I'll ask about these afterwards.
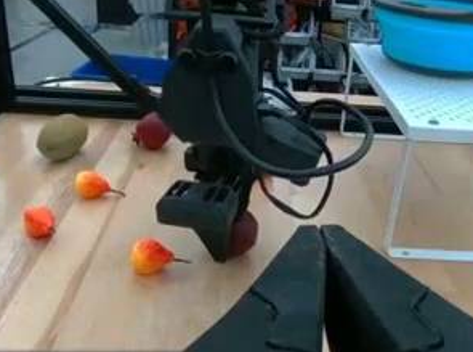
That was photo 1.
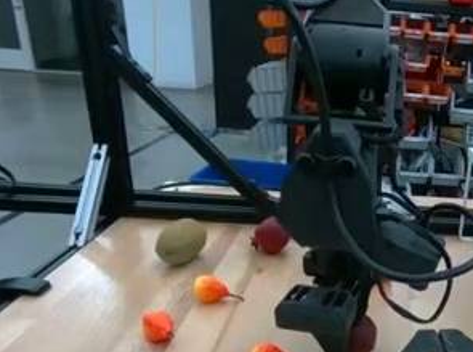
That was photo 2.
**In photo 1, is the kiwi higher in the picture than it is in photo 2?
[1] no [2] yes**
2

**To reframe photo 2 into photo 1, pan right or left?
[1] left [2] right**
2

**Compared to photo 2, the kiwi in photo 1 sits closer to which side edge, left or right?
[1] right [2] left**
2

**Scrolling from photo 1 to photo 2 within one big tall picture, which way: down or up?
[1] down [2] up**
2

